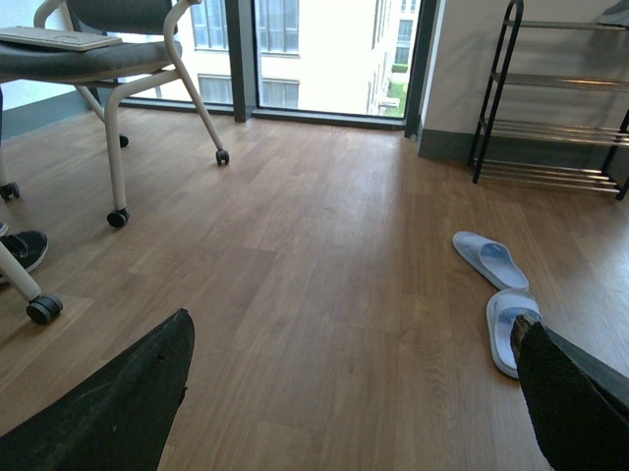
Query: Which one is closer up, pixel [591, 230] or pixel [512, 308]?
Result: pixel [512, 308]
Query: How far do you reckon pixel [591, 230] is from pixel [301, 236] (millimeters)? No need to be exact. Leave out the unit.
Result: 849
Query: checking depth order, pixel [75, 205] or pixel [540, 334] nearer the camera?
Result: pixel [540, 334]
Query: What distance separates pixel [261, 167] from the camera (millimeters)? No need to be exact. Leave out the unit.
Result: 1526
